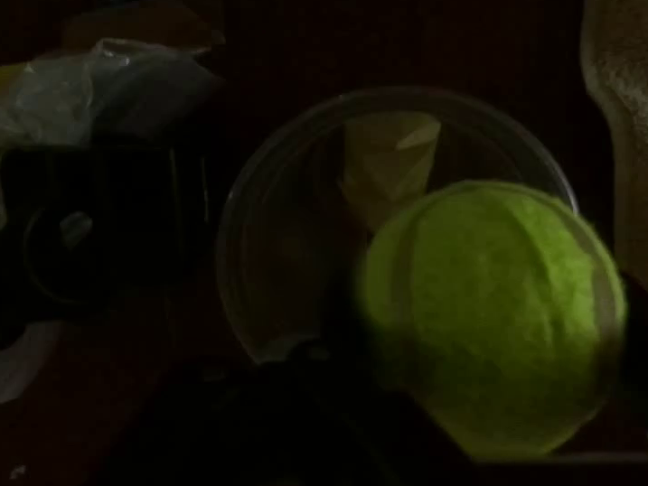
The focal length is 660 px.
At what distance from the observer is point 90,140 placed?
220mm

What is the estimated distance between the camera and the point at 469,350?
134 mm

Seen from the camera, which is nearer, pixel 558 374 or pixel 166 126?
pixel 558 374

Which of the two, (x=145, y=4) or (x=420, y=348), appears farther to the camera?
(x=145, y=4)

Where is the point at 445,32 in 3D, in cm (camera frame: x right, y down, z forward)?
(4.7, -8.2, 25.2)

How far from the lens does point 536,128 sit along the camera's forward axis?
26.4 centimetres

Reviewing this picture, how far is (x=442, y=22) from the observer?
25.1 centimetres

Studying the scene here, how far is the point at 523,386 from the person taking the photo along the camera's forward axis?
0.438ft

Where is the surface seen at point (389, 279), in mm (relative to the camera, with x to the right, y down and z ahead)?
(14, 8, 141)

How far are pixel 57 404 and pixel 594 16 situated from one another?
0.961 feet

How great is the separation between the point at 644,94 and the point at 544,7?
0.171ft

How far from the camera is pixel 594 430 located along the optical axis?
1.049 ft

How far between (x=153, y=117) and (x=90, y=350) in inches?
4.96

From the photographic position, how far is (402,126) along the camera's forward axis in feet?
0.71

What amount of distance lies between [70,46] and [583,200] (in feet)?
0.69

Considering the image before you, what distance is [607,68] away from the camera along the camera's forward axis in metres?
0.25

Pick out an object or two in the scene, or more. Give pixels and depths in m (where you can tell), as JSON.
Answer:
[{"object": "tennis ball", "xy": [497, 289], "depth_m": 0.133}, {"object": "clear cup", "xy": [293, 221]}]

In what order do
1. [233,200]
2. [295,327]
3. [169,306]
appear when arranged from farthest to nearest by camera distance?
[169,306] > [295,327] > [233,200]
